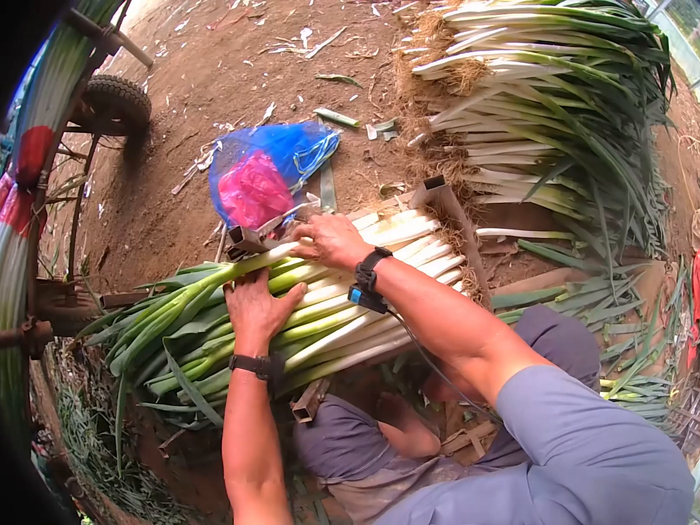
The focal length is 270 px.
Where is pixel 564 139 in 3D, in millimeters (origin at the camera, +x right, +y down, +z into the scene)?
(558, -343, 492)

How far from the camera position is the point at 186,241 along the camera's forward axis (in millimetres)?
825

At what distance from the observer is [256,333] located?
1.280 ft

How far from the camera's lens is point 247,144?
751 millimetres

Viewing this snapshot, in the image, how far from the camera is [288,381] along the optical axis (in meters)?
0.442

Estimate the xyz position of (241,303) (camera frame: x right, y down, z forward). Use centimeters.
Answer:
(-18.4, 6.7, 42.4)

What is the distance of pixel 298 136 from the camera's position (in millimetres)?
756

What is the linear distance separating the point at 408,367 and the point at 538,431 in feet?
1.897

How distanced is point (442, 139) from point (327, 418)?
2.197ft

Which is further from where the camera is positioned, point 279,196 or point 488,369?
point 279,196

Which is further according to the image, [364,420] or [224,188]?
[224,188]

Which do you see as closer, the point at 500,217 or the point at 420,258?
the point at 420,258

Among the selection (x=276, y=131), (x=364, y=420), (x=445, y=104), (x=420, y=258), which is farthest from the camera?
(x=276, y=131)

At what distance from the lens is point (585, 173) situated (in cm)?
50.1

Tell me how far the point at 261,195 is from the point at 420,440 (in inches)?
30.79

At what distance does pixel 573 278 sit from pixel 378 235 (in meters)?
0.651

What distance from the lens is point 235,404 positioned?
31.6 centimetres

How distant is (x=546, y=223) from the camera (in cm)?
64.1

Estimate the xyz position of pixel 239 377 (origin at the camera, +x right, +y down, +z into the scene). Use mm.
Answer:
(-167, 165, 346)

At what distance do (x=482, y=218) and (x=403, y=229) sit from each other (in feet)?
1.044

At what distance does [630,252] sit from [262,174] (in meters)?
1.306

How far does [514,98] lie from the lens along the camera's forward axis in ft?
1.653

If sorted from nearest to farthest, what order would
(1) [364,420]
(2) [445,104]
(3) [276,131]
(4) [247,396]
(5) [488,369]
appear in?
(5) [488,369], (4) [247,396], (1) [364,420], (2) [445,104], (3) [276,131]
